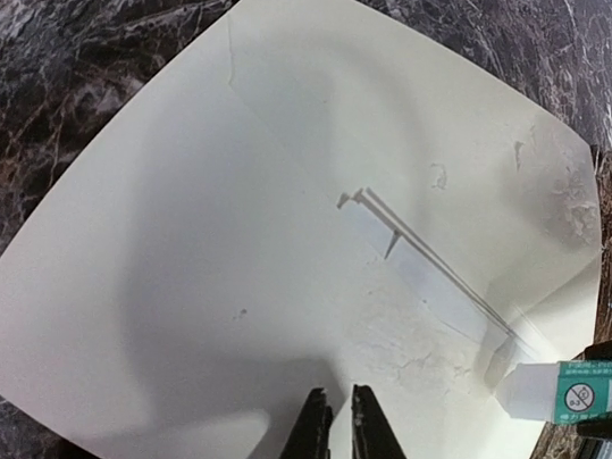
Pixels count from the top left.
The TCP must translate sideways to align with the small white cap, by 62 millimeters to the right.
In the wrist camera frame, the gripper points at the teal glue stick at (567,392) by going down.
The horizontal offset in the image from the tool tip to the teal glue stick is 73 millimeters to the right.
